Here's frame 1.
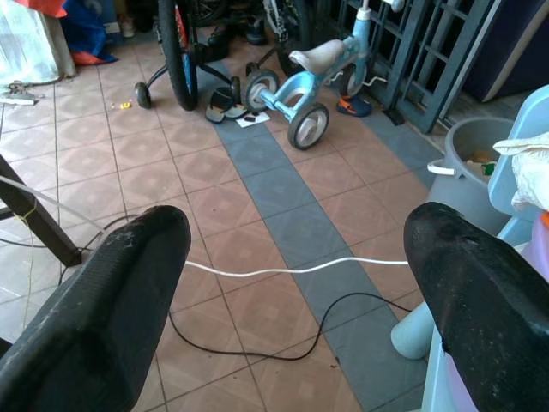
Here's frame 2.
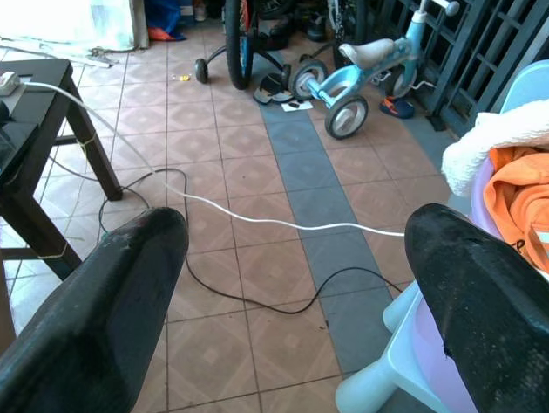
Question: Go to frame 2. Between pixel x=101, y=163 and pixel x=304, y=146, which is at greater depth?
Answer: pixel x=304, y=146

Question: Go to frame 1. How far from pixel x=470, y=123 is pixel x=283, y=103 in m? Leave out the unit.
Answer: 0.631

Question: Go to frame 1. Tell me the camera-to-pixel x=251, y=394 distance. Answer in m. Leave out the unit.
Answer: 0.776

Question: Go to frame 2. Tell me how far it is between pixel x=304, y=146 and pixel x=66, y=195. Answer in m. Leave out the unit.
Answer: 0.810

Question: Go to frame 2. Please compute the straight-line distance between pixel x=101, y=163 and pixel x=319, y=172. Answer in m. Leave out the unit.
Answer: 0.681

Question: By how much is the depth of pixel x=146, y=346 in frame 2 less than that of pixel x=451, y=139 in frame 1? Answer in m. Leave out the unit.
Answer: 0.805

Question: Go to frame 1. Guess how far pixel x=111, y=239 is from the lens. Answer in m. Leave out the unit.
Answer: 0.072

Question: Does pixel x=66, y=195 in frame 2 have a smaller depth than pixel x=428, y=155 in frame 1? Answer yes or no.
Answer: yes

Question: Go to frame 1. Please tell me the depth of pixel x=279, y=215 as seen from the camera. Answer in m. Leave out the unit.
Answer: 1.083

